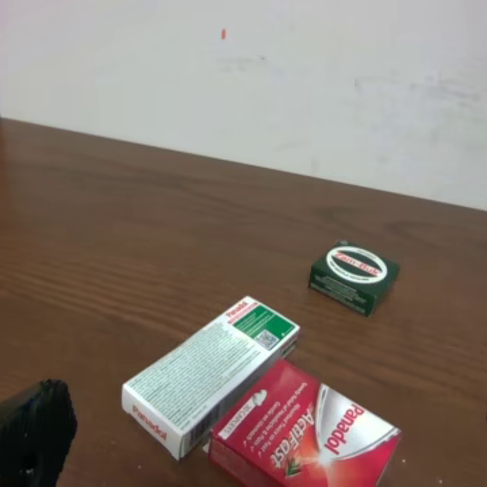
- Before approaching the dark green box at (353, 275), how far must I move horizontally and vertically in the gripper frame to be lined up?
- right by 72 mm; down by 121 mm
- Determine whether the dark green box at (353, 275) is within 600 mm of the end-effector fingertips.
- yes
